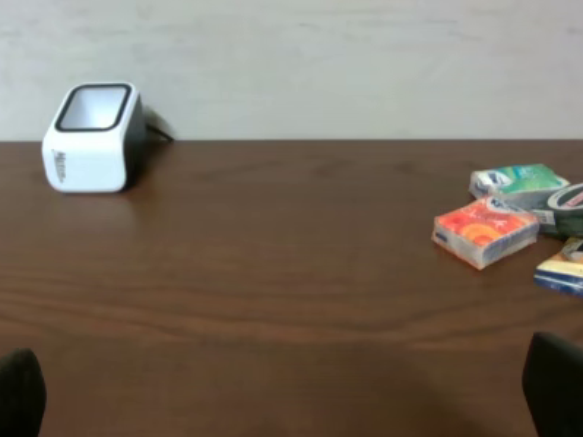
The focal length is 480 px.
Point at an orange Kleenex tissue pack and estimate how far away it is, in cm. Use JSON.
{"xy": [488, 228], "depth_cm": 38.0}
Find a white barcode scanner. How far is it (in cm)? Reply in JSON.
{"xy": [95, 135], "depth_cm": 48.5}
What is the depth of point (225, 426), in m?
0.27
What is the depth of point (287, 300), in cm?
35.8
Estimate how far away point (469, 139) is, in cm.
59.9
